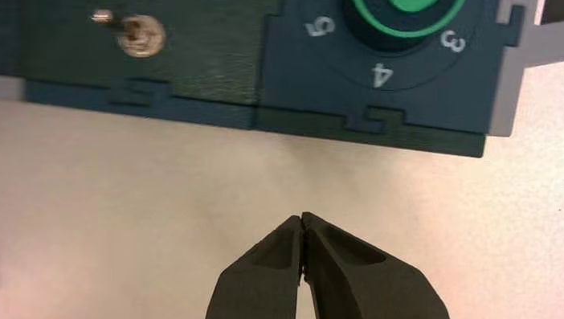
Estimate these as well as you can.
### How much larger is the depth of point (304,47) than that of point (354,249)? No need to be exact.
2 inches.

### Range to point (402,281)? No need to be exact.
Roughly 3 inches from the viewpoint.

### What distance separates point (44,84) from the camera? No need to be exact.
Roughly 6 inches.

### Estimate the camera's range to point (285,292). No need to be exact.
Point (285,292) sits about 3 inches away.

### What depth does the camera see point (218,41) at? No need to be exact.
Estimated at 6 inches.

